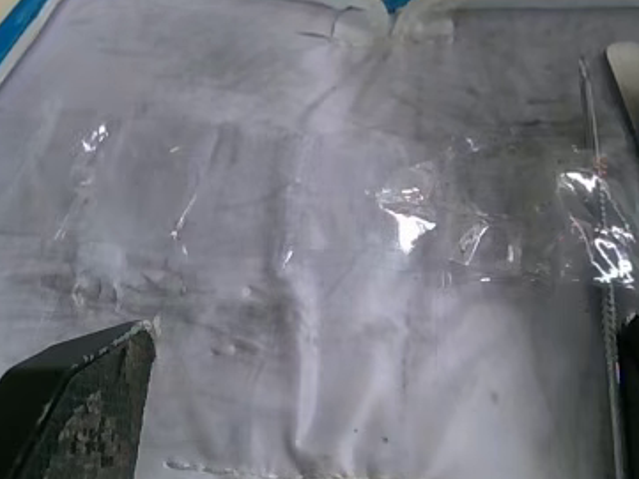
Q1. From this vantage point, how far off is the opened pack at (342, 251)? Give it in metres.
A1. It's roughly 0.115 metres from the lens.

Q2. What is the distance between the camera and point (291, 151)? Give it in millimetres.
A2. 134 millimetres or so.

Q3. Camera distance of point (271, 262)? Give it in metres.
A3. About 0.114 metres.

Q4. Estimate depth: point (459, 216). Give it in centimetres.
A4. Its depth is about 12.1 centimetres.

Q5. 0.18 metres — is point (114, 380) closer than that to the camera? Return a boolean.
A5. True

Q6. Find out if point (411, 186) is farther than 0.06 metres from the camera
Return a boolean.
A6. True

